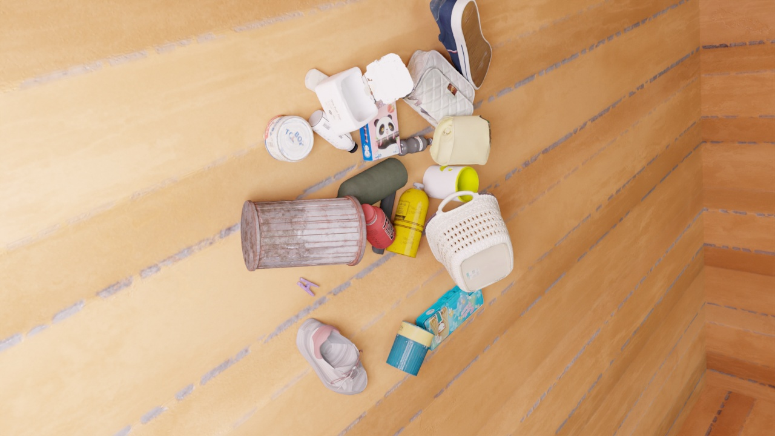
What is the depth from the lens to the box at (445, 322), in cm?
142.1
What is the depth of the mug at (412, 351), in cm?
130.9
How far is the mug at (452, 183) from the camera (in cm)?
130.5
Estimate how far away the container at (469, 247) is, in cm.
128.8
